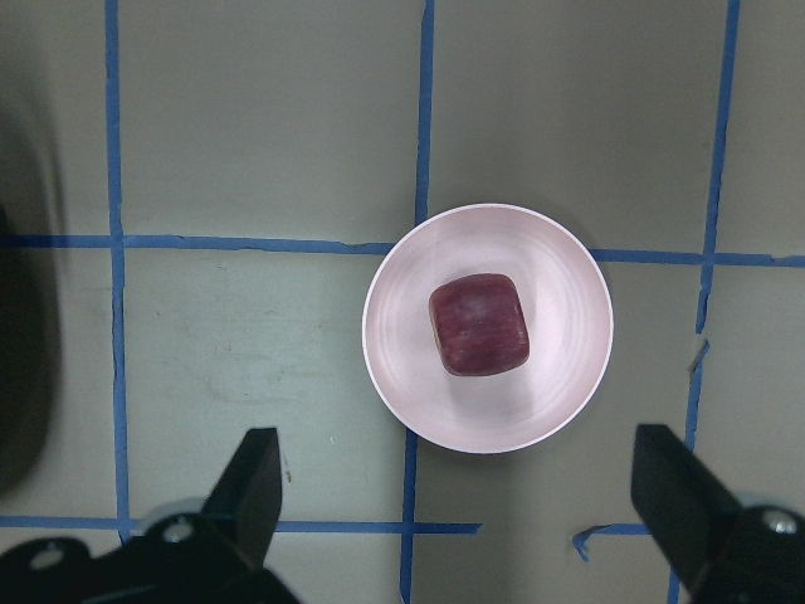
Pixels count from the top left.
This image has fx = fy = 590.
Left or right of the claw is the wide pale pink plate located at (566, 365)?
right

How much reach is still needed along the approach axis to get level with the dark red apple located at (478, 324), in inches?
9.3 inches

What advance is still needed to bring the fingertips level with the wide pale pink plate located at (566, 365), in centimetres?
30.9 centimetres

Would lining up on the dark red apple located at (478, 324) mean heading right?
yes

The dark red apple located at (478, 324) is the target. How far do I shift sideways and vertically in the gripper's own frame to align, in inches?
right by 1.1 inches; down by 1.1 inches

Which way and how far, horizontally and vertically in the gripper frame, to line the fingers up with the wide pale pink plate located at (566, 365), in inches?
right by 4.2 inches; down by 3.1 inches

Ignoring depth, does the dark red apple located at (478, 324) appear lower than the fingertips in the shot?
no

